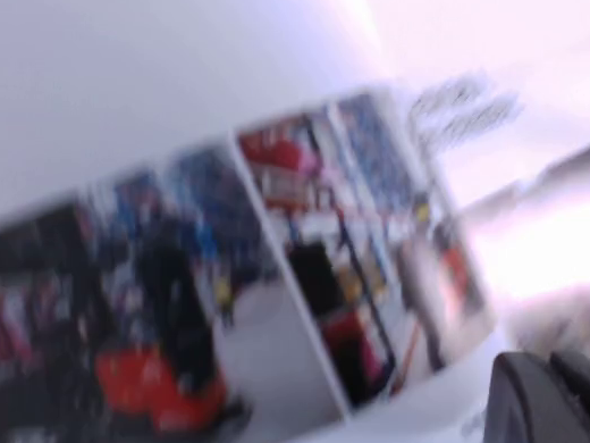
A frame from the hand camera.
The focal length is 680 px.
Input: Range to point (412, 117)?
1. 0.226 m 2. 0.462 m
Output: 1.
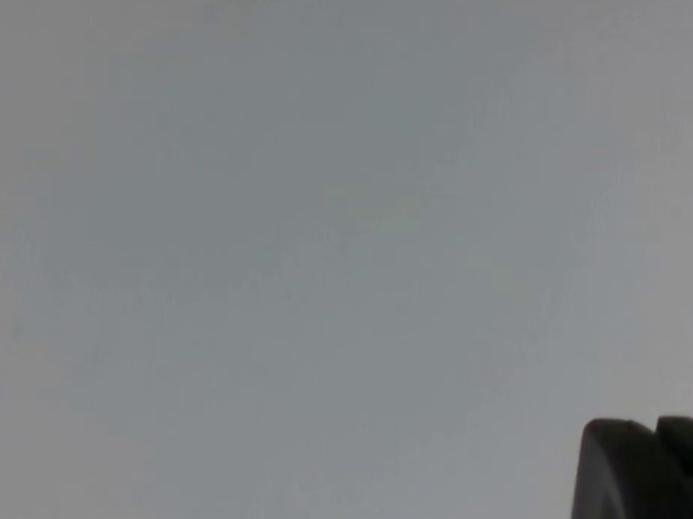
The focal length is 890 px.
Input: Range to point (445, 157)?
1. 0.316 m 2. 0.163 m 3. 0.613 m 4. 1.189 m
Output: 3.
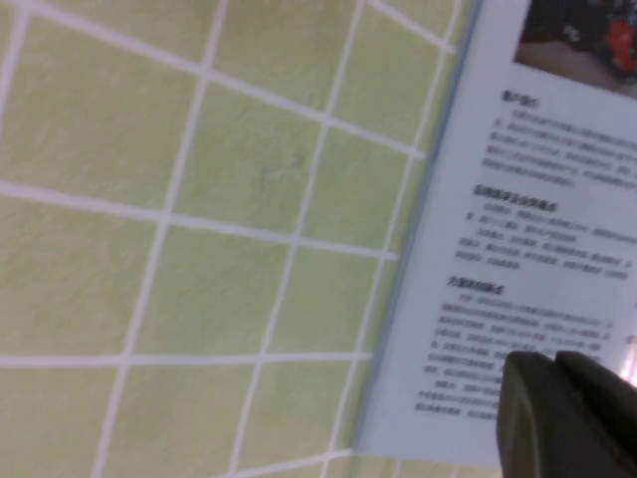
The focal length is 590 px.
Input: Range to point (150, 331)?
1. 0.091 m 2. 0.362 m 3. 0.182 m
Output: 3.
